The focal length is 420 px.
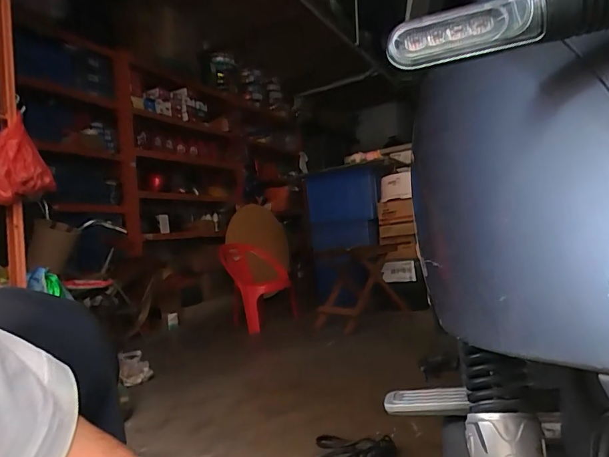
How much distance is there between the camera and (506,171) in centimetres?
29.2

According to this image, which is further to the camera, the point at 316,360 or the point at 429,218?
the point at 316,360

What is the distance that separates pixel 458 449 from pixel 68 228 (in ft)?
6.943

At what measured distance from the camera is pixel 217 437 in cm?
119.7

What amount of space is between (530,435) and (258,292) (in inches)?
98.39

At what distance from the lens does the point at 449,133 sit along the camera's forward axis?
29.0cm

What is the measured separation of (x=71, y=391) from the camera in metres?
0.281

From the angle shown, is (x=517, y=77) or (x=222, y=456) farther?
(x=222, y=456)

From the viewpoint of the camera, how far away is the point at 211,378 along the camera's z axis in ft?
5.985

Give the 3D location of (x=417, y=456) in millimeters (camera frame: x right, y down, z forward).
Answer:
(278, 558, 1003)

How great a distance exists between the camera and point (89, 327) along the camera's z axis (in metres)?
0.372

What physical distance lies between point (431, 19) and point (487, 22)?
26mm

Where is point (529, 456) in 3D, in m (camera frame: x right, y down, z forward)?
(0.158, 0.159, 0.281)

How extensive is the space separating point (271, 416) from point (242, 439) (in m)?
0.124

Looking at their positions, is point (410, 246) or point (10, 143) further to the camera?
point (410, 246)

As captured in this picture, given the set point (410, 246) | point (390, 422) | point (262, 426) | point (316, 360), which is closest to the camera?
point (390, 422)

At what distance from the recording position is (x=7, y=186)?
1374 millimetres

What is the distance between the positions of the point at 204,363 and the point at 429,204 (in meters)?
1.896

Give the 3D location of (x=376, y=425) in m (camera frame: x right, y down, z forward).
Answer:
(0.185, 0.502, 1.054)

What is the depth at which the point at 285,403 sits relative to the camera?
132.6cm

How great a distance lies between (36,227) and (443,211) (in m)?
2.104

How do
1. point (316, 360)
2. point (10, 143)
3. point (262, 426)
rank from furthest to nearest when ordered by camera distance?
1. point (316, 360)
2. point (10, 143)
3. point (262, 426)

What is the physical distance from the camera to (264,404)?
1348 millimetres
